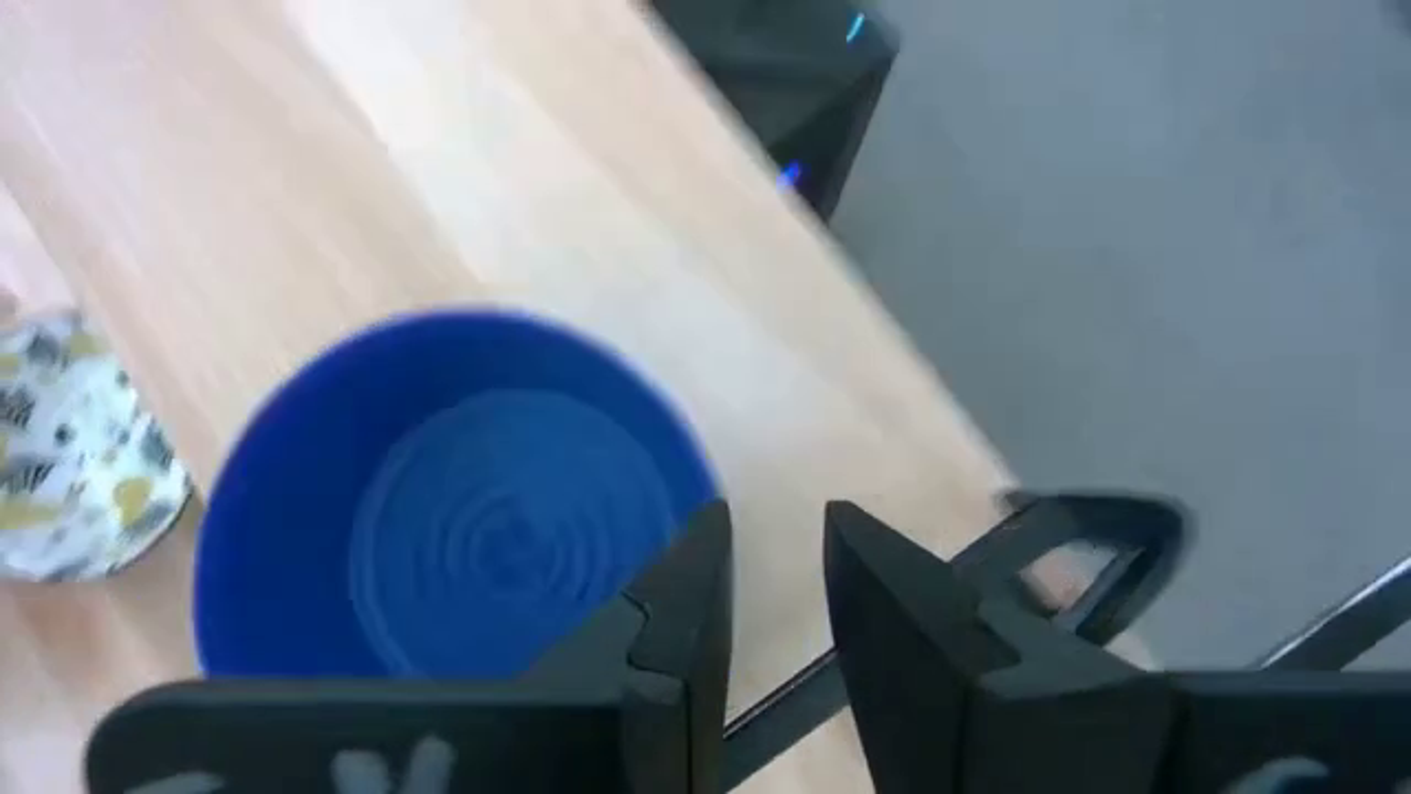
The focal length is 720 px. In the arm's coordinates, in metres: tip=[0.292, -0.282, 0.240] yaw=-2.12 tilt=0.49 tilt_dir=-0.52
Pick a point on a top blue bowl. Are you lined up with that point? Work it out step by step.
Top blue bowl: at (468, 475)
Where the gripper would land: (751, 509)
Gap right in the image: about -0.073 m
Gap up in the image: about 0.009 m
Image right, in the arm's axes = (cos(yaw), sin(yaw)) = (cos(-2.12), sin(-2.12)) = (-0.522, -0.853)
Image up, in the arm's axes = (-sin(yaw), cos(yaw)) = (0.853, -0.522)
Move = gap right * image right + gap up * image up = -0.073 * (-0.522, -0.853) + 0.009 * (0.853, -0.522) = (0.046, 0.058) m
Goal = tip + move = (0.292, -0.282) + (0.046, 0.058) = (0.338, -0.224) m
Distance to move = sqrt(0.046^2 + 0.058^2) = 0.074 m
Lined up (within 0.02 m)? 0.074 >= 0.02, so no
